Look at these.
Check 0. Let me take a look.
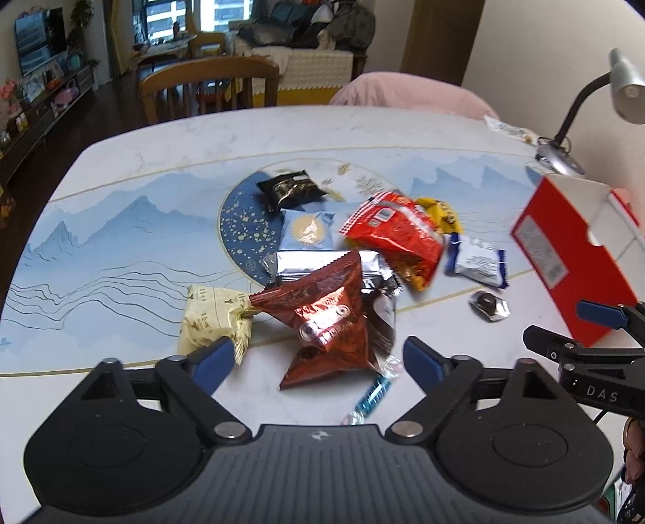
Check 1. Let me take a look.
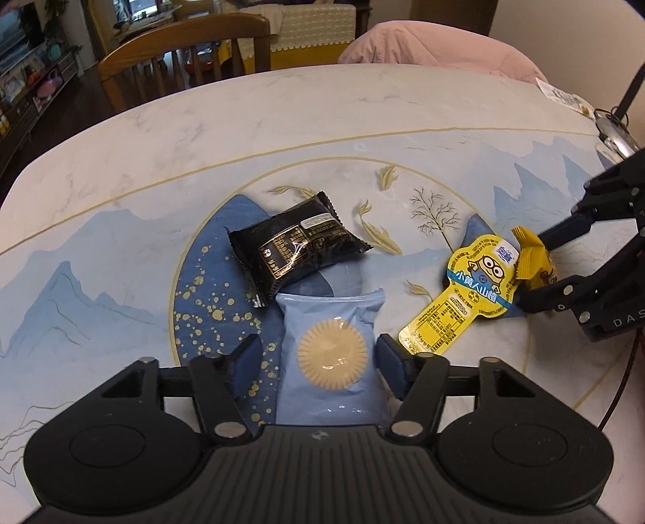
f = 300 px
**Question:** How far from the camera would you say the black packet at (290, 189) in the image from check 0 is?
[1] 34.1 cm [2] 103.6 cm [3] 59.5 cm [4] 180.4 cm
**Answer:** 1

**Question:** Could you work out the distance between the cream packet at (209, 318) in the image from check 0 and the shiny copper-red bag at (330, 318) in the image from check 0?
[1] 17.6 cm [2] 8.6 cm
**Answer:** 2

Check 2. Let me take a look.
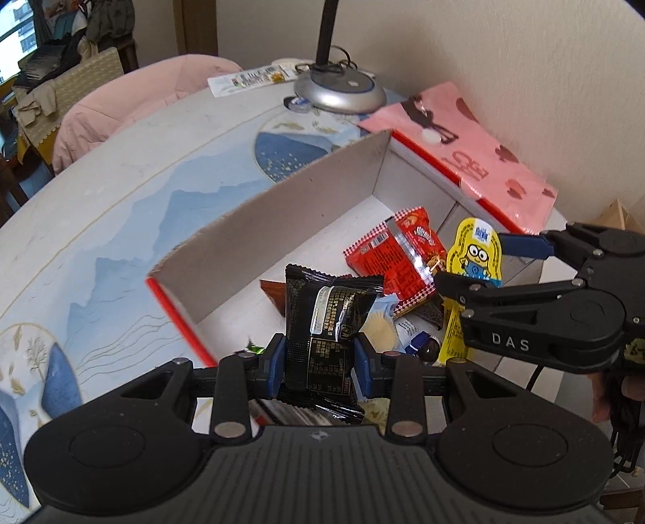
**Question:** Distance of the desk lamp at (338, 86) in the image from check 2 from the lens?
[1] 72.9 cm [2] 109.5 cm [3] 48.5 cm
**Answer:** 3

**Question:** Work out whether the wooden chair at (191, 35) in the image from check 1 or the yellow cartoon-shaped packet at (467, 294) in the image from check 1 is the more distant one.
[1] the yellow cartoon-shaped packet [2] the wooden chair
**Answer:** 2

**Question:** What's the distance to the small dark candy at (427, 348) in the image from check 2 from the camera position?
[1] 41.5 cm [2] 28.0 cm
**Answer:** 2

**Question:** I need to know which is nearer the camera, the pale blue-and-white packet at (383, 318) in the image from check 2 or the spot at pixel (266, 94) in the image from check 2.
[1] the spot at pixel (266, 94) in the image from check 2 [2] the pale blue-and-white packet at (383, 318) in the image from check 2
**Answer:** 2

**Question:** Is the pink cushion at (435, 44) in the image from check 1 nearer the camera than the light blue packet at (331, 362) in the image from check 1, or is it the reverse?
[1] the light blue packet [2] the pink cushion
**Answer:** 1

